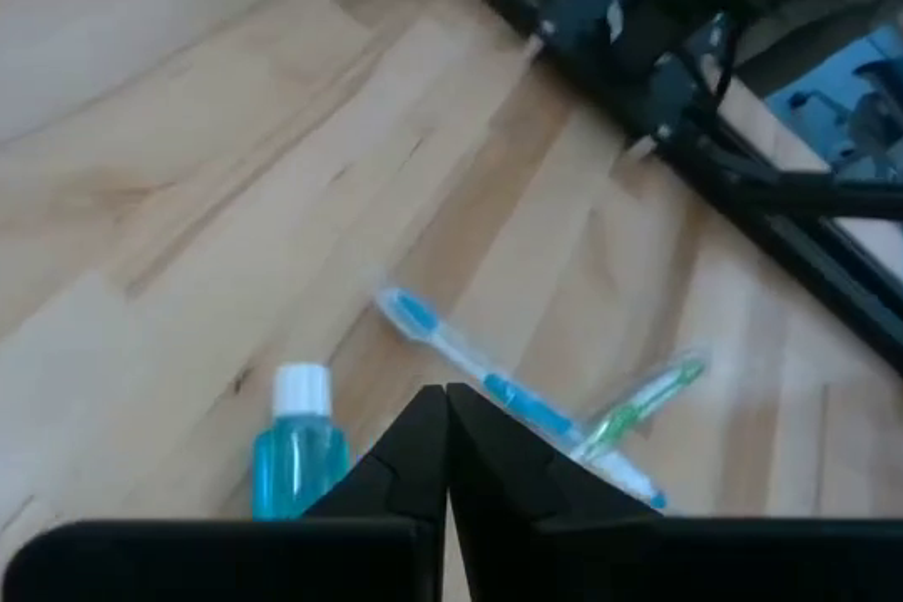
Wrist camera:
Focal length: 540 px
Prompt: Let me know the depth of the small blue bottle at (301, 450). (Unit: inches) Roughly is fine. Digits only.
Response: 8

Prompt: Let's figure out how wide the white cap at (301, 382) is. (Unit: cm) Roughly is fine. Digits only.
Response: 2

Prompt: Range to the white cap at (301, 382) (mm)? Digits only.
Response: 205

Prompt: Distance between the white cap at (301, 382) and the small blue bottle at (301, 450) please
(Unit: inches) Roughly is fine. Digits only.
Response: 1

